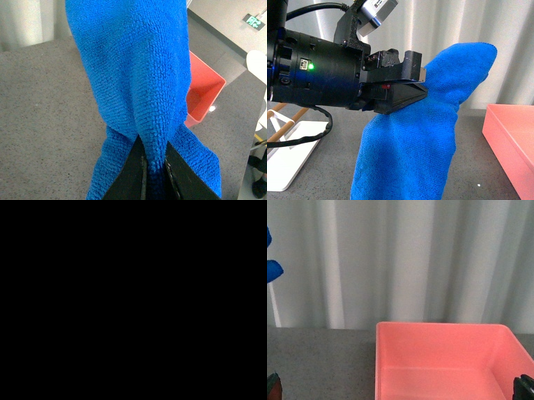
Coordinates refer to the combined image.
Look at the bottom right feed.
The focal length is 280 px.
[request] Check whether the distance from the camera to point <322, 303> exceeds 0.28 m. Return a boolean.
[reply] True
[request] what is distance of point <414, 229> to the camera
Give it in metres.
[reply] 0.594 m
[request] From point <303, 370>, how far is point <333, 297>? Give it in metres.
[reply] 0.195 m
[request] Checking: how far is point <333, 297> from my camera right now? Give it in metres.
[reply] 0.658 m
[request] Find the distance between point <303, 370> and the camera. Give it in metres.
[reply] 0.537 m
[request] Distance, point <497, 368> to point <414, 229>? Give it in metres.
[reply] 0.324 m
[request] From the camera's point of view, is point <525, 241> or point <497, 368> farther away?
[reply] Point <525, 241>
[request] How far do you reckon point <419, 233> is from point <525, 241>? Give it in metres.
[reply] 0.243 m
